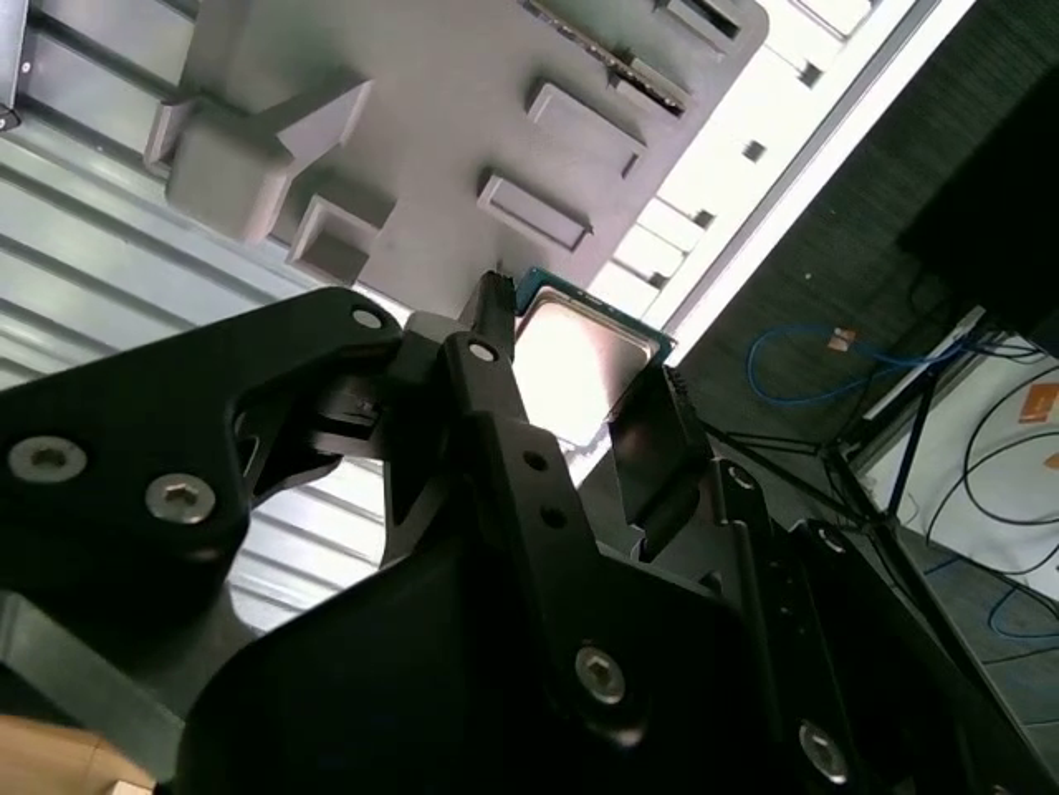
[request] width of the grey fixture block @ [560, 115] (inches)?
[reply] 0.7 in.
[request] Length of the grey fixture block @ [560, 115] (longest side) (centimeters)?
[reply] 5.6 cm.
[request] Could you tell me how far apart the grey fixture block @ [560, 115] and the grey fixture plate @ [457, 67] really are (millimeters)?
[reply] 51 mm.
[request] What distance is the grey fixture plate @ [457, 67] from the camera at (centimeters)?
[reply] 29.4 cm.
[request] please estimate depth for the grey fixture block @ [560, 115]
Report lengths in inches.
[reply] 11.6 in.
